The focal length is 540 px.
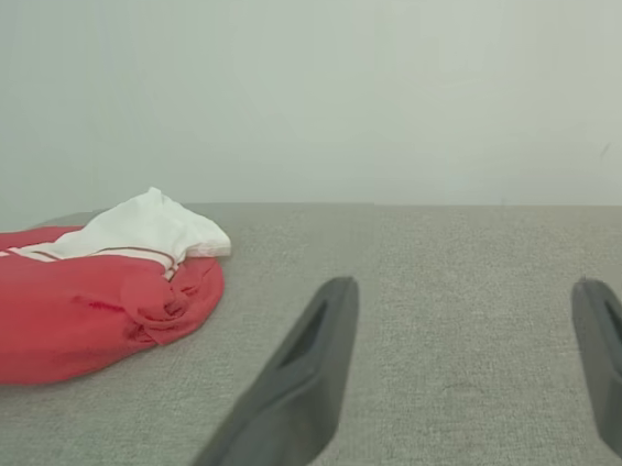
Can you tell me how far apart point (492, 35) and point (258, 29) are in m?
0.25

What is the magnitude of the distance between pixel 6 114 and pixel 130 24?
7.30 inches

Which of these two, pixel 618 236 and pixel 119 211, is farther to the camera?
pixel 119 211

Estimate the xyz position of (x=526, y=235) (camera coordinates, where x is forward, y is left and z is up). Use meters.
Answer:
(0.377, -0.160, -0.001)

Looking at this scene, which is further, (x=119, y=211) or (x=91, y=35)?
(x=91, y=35)

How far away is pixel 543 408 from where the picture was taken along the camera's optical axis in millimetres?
224

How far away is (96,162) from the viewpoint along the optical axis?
698 mm

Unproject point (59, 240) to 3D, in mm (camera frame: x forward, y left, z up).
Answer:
(409, 165, -6)

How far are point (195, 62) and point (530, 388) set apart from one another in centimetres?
52.1

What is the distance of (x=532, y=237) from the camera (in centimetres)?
37.6

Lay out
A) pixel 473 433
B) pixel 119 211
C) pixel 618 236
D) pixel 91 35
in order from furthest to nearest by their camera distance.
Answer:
1. pixel 91 35
2. pixel 119 211
3. pixel 618 236
4. pixel 473 433

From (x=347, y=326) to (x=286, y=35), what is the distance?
55.3cm

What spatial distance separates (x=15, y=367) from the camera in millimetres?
281

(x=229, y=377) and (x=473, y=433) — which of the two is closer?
(x=473, y=433)

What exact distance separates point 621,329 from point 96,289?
281mm

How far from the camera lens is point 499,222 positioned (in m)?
0.41

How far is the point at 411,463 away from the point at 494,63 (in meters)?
0.48

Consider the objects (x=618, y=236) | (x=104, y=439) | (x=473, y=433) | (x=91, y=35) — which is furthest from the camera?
(x=91, y=35)

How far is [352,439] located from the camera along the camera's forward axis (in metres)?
0.23

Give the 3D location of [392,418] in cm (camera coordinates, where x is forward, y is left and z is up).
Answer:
(23.6, -3.6, -8.4)

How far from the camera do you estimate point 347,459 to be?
22.1 centimetres

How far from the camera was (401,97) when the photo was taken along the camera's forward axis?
1.979 ft

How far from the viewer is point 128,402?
27.4cm
